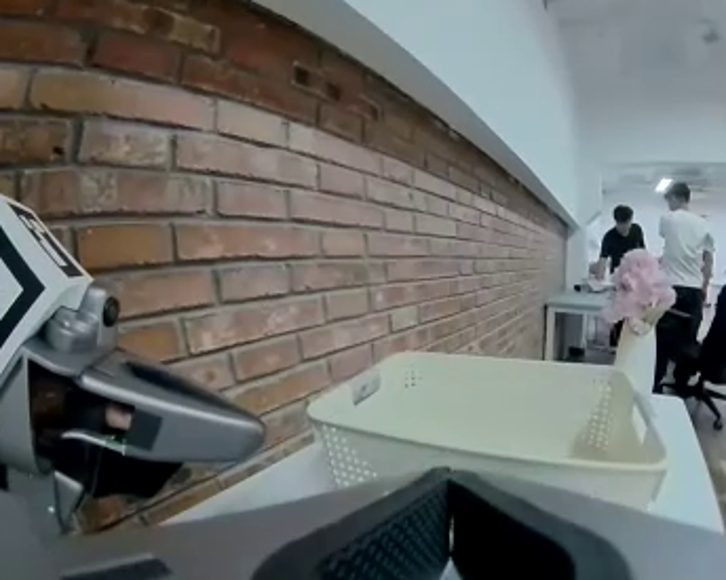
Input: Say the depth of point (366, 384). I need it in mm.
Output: 430mm, roughly.
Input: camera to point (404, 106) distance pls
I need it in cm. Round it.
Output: Somewhere near 72cm.
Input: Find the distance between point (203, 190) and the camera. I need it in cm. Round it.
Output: Depth: 43cm.
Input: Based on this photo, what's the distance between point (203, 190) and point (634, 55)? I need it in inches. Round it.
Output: Estimated: 140in.
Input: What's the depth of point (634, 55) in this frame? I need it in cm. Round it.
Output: Somewhere near 186cm.
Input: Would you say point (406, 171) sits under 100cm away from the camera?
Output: yes
